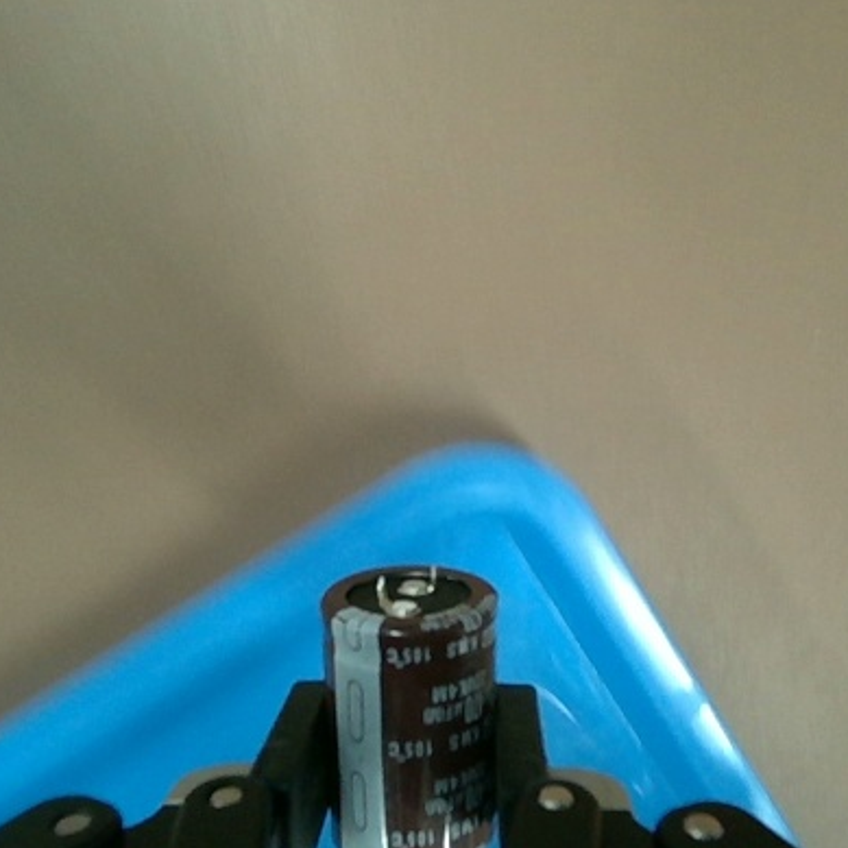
Distance, please: fingertips to the dark brown capacitor seen at [410, 713]. I need it in cm. Format: JSON
=> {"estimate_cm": 3.7}
